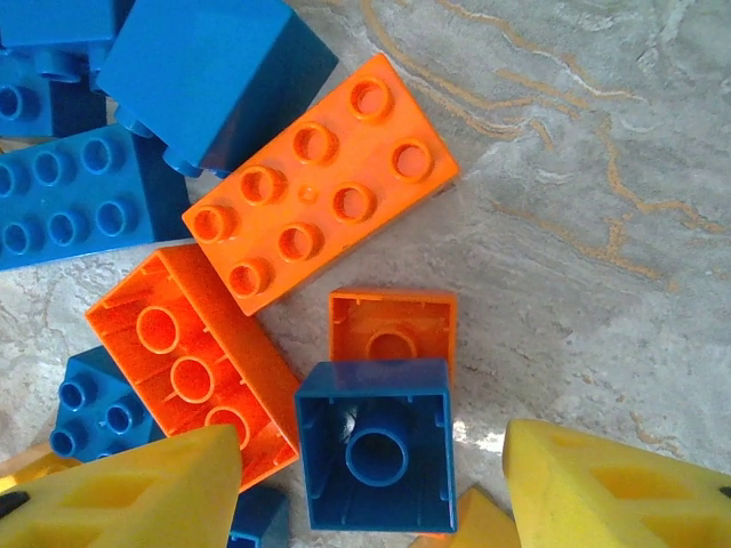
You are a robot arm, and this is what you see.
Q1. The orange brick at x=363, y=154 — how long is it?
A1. Approximately 6.2 centimetres.

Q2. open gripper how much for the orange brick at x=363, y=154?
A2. Approximately 3.1 centimetres.

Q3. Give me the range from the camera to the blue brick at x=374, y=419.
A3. Approximately 9.5 centimetres.

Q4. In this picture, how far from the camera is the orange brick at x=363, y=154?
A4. Approximately 9.9 centimetres.

